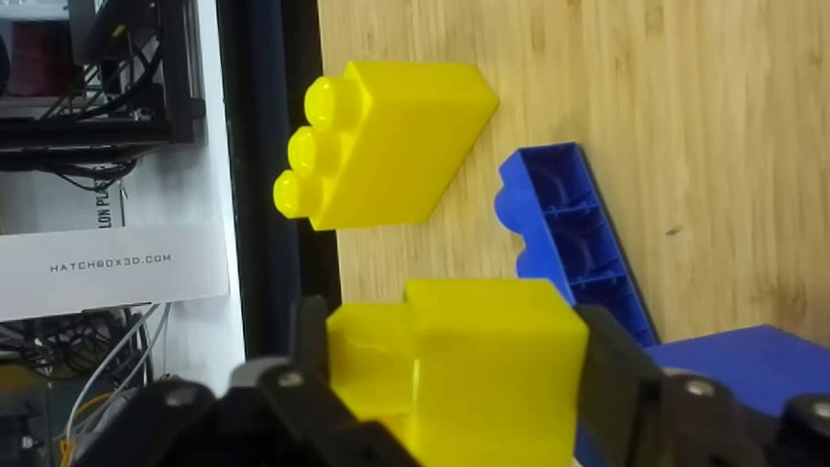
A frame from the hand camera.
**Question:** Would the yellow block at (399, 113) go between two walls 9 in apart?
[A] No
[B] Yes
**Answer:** [B]

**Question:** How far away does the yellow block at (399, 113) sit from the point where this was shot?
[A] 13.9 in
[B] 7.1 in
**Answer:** [A]

